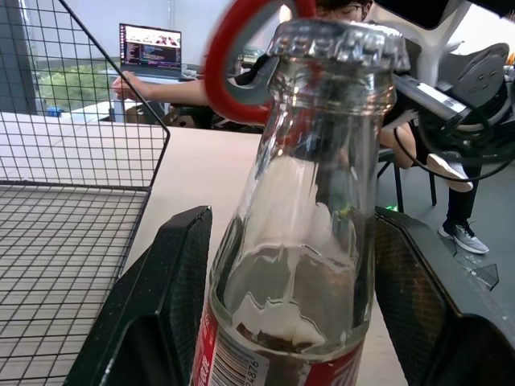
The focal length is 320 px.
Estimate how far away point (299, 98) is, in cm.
7.3
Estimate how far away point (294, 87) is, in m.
0.073
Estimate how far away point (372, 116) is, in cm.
7.4
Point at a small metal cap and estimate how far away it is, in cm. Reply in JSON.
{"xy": [371, 46], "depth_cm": 6.7}
